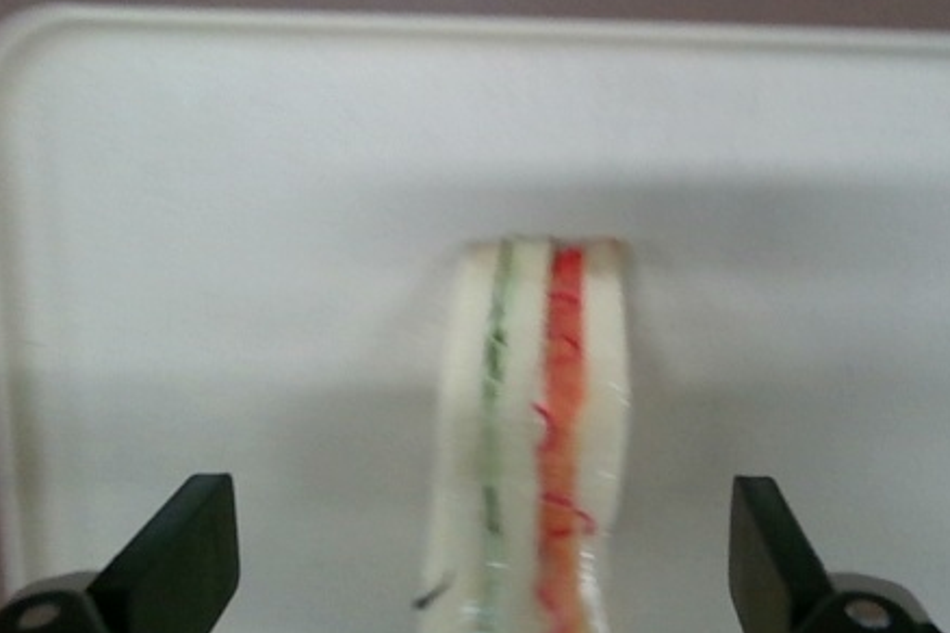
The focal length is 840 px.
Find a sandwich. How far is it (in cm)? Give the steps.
Location: (536, 491)
Opposite edges: (431, 483), (622, 484)
Size in pixels = √((622 − 431)² + (484 − 483)²) = 191 px
True size ≈ 5.3 cm
Distance from the camera = focal length × true size / size in pixels = 840 × 5.3 / 191 = 23.3 cm
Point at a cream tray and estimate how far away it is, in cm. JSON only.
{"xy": [222, 254], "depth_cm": 26.5}
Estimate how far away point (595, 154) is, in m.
0.26
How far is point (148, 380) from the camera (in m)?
0.27
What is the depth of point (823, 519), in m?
0.28
